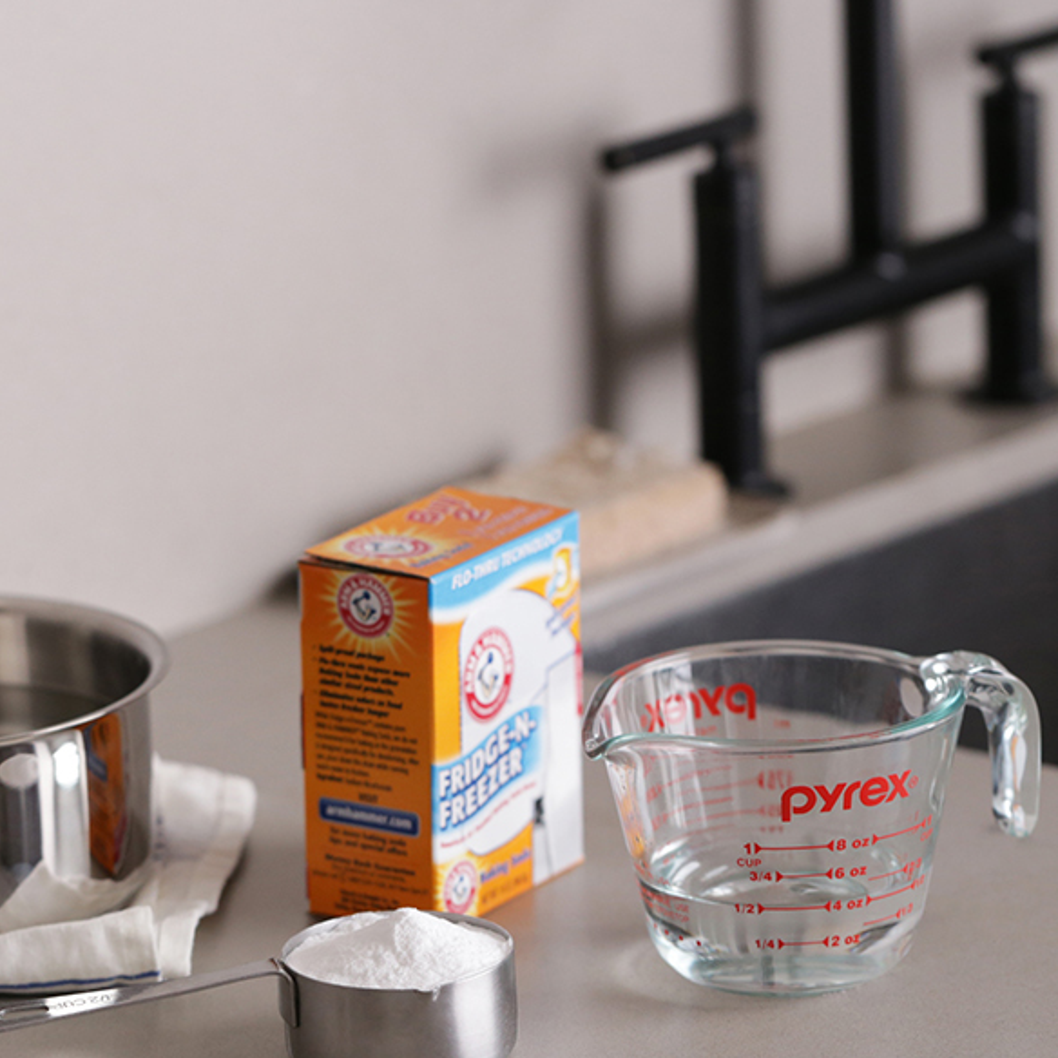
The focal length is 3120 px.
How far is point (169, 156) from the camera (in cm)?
117.9
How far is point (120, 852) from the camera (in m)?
0.92
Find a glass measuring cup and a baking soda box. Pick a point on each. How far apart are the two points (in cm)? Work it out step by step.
Glass measuring cup: pixel (799, 801), depth ≈ 86.2 cm
Baking soda box: pixel (442, 703), depth ≈ 88.5 cm
Difference across the image ≈ 10.1 cm
Depth difference = 88.5 - 86.2 = 2.3 cm
Distance = sqrt(difference across the image^2 + depth difference^2) = sqrt(10.1^2 + 2.3^2) = 10.4 cm
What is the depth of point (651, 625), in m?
1.22
